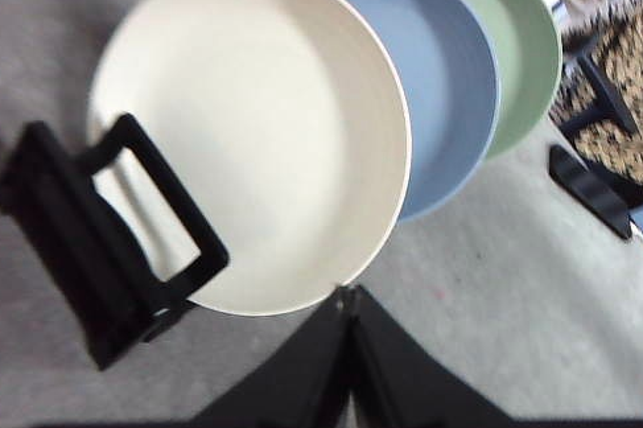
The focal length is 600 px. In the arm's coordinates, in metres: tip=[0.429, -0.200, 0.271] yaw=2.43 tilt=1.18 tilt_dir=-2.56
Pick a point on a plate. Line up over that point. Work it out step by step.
Plate: at (432, 35)
Spot straight below the gripper: below the picture
Offset right in the picture ≈ 0.125 m
Offset up in the picture ≈ 0.306 m
Picture right, in the arm's axes = (cos(yaw), sin(yaw)) = (cos(2.43), sin(2.43)) = (-0.757, 0.653)
Picture up, in the arm's axes = (-sin(yaw), cos(yaw)) = (-0.653, -0.757)
Move = offset right × picture right + offset up × picture up = 0.125 × (-0.757, 0.653) + 0.306 × (-0.653, -0.757) = (-0.294, -0.150) m
Target = tip + move = (0.429, -0.200) + (-0.294, -0.150) = (0.135, -0.350) m
Distance to move = √((-0.294)² + (-0.150)²) = 0.330 m
Lined up before the move (within 0.02 m)? 0.330 ≥ 0.02, so no
